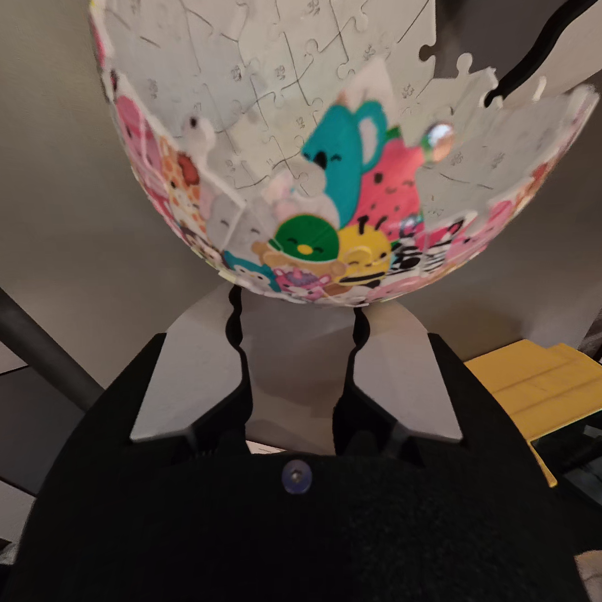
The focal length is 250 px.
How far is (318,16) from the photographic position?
0.315ft

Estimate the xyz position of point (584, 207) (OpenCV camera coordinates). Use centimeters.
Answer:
(27.0, -8.9, 24.1)

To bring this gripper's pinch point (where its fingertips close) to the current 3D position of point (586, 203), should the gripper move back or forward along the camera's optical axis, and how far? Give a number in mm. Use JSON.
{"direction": "forward", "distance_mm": 96}

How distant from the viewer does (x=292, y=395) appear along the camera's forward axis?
26.3cm

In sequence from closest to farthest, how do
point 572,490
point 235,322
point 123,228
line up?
point 235,322 → point 123,228 → point 572,490

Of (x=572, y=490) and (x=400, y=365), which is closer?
(x=400, y=365)

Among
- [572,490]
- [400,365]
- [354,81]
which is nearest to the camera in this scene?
[354,81]

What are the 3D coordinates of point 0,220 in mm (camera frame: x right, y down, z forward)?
(-154, -41, 130)

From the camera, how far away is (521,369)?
291mm

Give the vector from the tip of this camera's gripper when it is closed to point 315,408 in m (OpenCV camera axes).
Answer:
(0.017, 0.131, 0.142)

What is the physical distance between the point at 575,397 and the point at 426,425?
0.312 metres

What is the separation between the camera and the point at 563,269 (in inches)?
11.07

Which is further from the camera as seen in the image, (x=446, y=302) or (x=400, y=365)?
(x=446, y=302)

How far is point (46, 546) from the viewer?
1.71 inches

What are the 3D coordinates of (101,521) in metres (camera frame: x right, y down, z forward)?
(-0.036, 0.040, 0.046)

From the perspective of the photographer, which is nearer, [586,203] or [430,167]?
[430,167]

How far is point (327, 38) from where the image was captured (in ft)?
0.329

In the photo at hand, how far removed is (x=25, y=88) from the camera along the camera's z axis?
0.361 feet

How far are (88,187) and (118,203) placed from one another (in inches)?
0.54

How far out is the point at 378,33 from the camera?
9.7cm

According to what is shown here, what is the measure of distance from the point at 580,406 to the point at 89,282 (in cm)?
42.2

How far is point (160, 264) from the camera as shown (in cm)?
16.3

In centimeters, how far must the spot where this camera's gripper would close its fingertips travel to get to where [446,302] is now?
18.7

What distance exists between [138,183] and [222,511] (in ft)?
0.517

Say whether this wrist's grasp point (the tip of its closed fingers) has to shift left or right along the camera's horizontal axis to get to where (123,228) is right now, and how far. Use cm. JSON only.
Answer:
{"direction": "left", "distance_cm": 10.2}

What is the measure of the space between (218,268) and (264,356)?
167 millimetres

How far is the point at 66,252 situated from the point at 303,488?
0.177m
